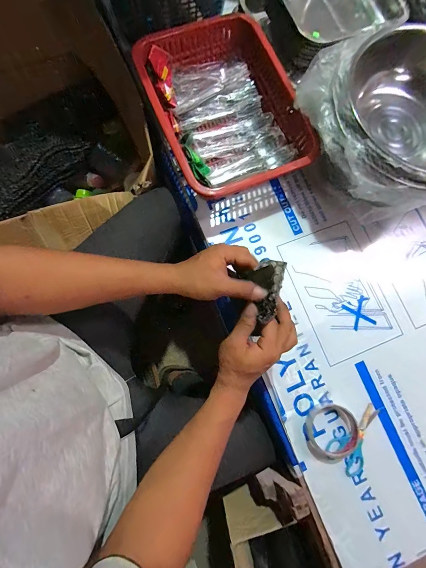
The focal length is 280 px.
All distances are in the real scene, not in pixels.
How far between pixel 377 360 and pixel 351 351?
50mm

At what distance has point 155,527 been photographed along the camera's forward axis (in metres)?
0.300

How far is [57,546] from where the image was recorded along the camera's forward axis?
0.723ft

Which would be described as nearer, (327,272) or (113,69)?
(327,272)

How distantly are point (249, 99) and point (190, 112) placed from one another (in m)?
0.127

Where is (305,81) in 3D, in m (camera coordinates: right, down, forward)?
(0.162, -0.353, 0.498)

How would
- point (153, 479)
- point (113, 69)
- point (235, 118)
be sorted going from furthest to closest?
point (113, 69) → point (235, 118) → point (153, 479)

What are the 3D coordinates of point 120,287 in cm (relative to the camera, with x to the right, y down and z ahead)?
(-11.3, 0.4, 34.5)

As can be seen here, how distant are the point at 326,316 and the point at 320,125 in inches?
12.96

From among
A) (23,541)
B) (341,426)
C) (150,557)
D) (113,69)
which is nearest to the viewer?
(23,541)

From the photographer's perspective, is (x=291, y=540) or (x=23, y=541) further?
(x=291, y=540)

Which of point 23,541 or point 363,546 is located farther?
point 363,546

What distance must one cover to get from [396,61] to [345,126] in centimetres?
16.0

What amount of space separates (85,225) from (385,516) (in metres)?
0.758

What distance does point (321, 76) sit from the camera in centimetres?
49.3

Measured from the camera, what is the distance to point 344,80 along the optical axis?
44.5 cm

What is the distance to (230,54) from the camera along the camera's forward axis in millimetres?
587

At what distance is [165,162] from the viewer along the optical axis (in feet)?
1.905

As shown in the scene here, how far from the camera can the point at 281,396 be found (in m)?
0.502

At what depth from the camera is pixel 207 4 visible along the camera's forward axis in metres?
0.533

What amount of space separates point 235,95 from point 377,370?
0.607m

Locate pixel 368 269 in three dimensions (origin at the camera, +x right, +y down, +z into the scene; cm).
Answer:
(30.9, -2.8, 56.6)

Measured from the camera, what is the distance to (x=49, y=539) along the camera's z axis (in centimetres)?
21.7
